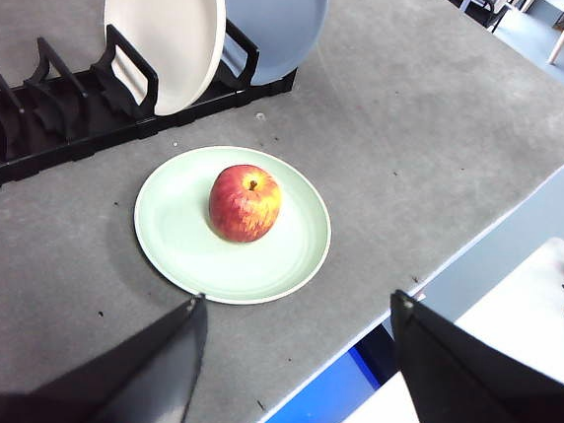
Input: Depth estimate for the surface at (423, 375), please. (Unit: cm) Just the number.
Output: 10.9
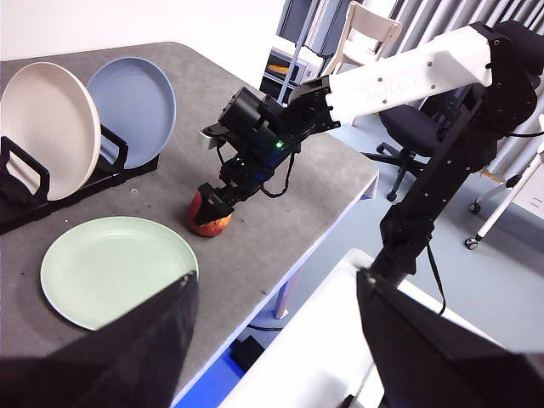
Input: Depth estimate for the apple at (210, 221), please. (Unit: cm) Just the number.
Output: 62.2
